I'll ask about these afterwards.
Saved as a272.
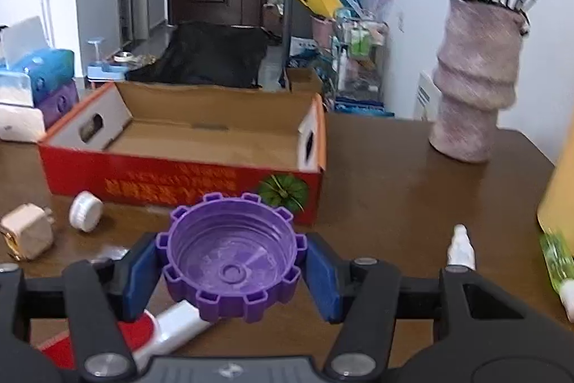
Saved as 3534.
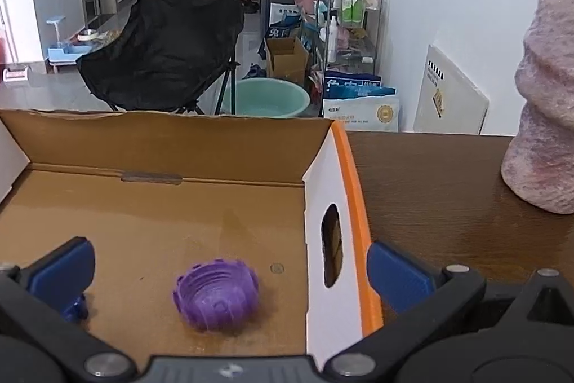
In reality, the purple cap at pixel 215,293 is five centimetres wide.
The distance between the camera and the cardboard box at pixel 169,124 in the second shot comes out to thirty-five centimetres.
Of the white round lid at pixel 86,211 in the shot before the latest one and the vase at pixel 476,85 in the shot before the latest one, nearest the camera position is the white round lid.
